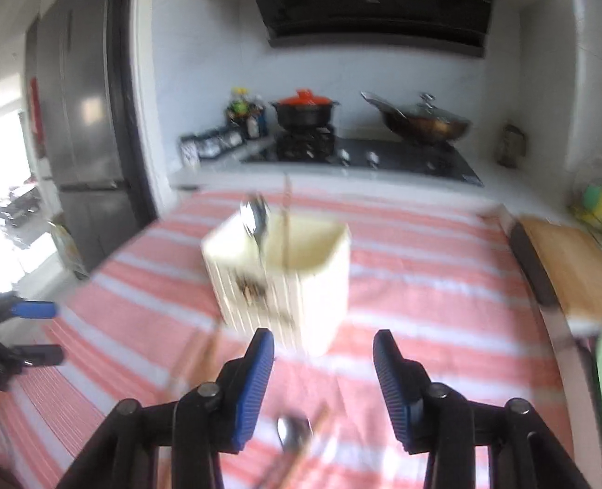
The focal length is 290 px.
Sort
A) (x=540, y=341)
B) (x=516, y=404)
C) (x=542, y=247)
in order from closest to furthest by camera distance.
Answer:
1. (x=516, y=404)
2. (x=540, y=341)
3. (x=542, y=247)

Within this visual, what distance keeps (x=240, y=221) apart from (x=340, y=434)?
29.6cm

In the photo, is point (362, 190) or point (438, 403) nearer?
point (438, 403)

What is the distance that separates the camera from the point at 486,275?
429mm

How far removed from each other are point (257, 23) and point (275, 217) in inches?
46.00

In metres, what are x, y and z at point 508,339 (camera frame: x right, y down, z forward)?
(0.295, 0.133, 0.310)

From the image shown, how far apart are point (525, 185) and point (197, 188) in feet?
3.512

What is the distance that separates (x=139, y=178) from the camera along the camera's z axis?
2.799 feet

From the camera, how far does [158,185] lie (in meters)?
0.853

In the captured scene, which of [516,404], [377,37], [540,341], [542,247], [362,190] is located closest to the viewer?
[516,404]

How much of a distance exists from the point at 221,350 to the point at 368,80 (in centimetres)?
113.7

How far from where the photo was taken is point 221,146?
99.1 centimetres

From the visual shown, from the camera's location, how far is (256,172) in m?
0.783

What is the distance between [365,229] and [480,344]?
334 mm

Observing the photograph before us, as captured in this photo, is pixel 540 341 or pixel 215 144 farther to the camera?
pixel 215 144

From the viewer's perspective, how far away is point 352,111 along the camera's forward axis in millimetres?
1120

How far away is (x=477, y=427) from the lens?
2.26 inches

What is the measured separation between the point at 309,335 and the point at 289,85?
116.7cm

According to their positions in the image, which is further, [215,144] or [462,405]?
[215,144]

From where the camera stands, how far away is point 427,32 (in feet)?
2.481

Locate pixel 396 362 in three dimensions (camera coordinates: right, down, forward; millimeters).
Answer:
(32, 40, 87)

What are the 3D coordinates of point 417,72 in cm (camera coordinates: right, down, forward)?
(45.7, -71.2, 93.9)

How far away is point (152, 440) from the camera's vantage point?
6.1 cm
